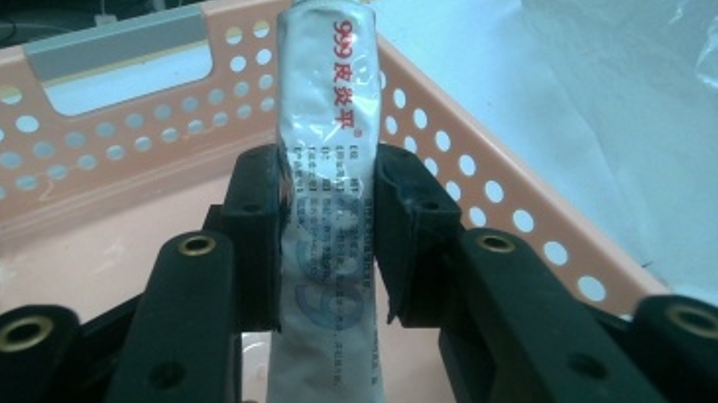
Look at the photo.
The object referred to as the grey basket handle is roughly 8 centimeters long.
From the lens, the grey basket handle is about 18 centimeters away.
